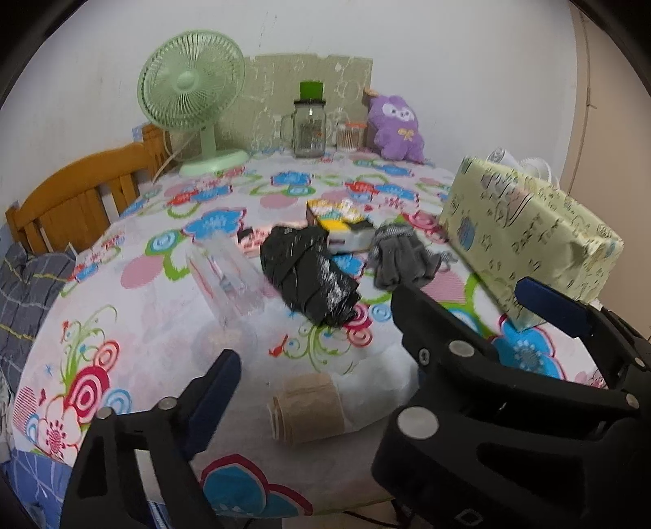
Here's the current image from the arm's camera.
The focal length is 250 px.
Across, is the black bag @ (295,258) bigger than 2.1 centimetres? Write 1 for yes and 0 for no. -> 1
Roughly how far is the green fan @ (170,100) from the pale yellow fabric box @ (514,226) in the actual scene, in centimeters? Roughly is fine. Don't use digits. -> Fifty-four centimetres
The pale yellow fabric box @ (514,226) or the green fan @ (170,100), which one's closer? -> The pale yellow fabric box
